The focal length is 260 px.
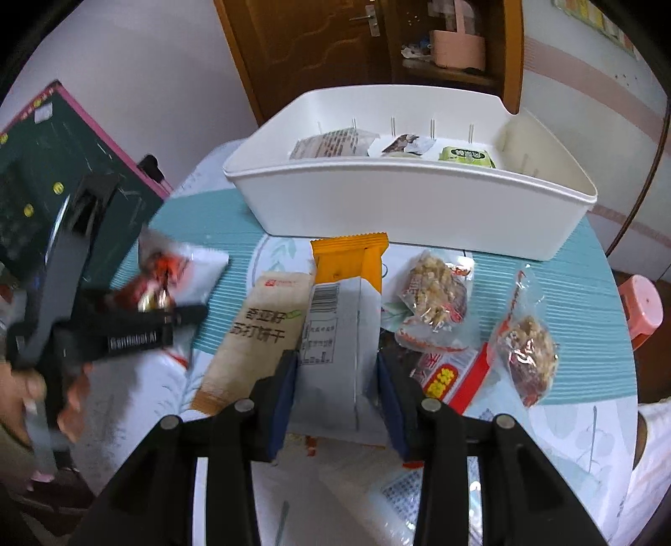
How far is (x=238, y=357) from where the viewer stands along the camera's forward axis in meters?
0.16

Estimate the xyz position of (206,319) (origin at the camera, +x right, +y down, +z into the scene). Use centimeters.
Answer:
(-11.9, 2.8, 21.4)

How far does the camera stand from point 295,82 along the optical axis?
1.08m

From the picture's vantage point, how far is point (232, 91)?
3.409 feet

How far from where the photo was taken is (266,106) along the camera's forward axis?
1.24 metres

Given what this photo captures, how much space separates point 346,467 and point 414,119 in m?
0.41

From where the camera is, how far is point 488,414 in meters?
0.11

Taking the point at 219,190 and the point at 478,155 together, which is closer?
the point at 478,155

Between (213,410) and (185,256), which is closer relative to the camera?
(213,410)

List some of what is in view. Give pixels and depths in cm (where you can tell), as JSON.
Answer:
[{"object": "white plastic bin", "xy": [403, 206], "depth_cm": 17.8}, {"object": "beige cracker packet", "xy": [260, 332], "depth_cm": 17.0}, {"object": "round table", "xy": [587, 269]}, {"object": "pink stool", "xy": [642, 307]}]

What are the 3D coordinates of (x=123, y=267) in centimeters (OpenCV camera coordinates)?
(-33.2, -3.3, 29.7)

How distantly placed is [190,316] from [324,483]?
160mm

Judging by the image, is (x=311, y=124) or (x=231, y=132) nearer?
(x=311, y=124)

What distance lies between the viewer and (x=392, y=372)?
95 mm

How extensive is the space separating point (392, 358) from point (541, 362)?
10.1cm

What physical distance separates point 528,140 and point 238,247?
0.37 metres

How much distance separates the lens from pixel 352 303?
12.5 centimetres

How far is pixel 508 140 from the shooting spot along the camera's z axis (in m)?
0.26
